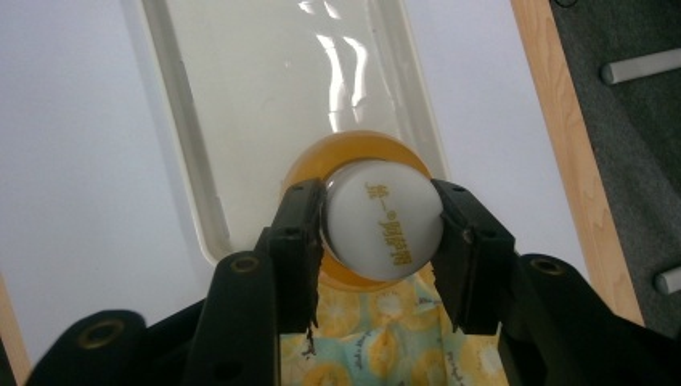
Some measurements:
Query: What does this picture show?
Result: A black gripper holds a bottle by its white cap above a white table, with a cream tray and a fruit-patterned item nearby.
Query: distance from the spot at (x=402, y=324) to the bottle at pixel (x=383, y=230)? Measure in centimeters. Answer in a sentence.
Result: Taking depth into account, the spot at (x=402, y=324) and the bottle at pixel (x=383, y=230) are 24.2 centimeters apart.
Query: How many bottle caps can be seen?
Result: Just one.
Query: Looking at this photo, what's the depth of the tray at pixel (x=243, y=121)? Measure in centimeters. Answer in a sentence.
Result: From the viewpoint of this photo, the tray at pixel (x=243, y=121) is 29.4 centimeters away.
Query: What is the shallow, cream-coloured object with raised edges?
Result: It is a tray.
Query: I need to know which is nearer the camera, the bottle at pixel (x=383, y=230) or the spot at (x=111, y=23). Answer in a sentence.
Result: Comparing the bottle at pixel (x=383, y=230) with the spot at (x=111, y=23), the nearer to the camera is the bottle at pixel (x=383, y=230).
